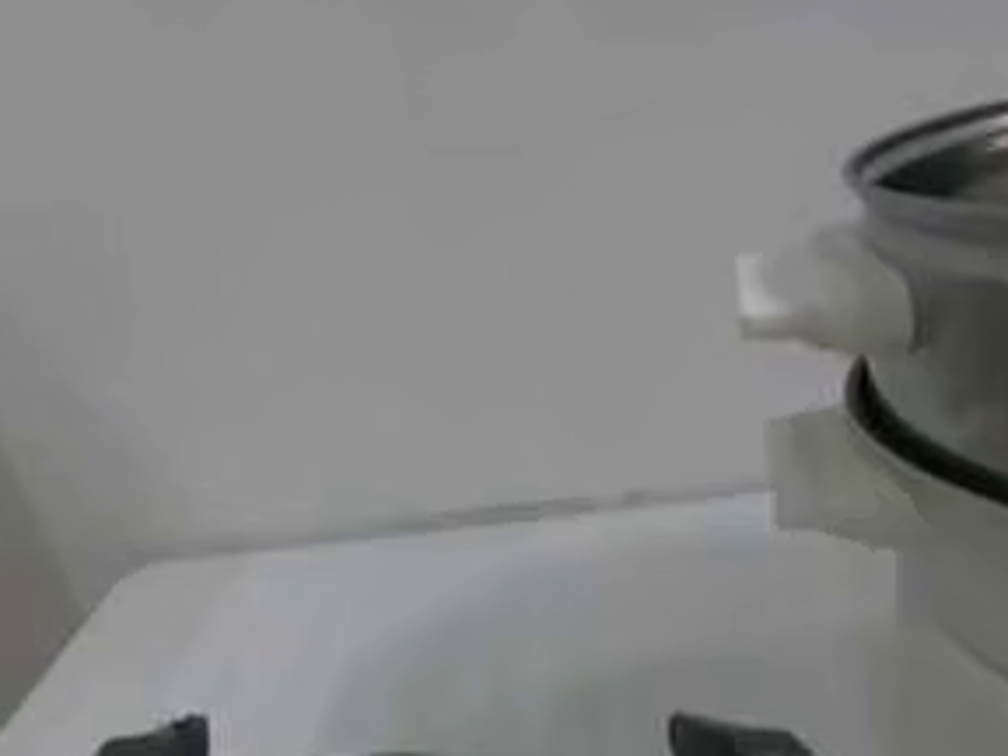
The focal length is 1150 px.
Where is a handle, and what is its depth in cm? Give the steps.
Position in the image: (817, 292)
Endpoints: (740, 290), (908, 290)
Apparent size = 908 - 740 = 168 px
True size ≈ 4.8 cm
Depth = focal length × true size / apparent size = 1150 × 4.8 / 168 = 32.9 cm
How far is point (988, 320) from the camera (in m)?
0.276
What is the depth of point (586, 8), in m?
0.601
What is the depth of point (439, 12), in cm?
61.2
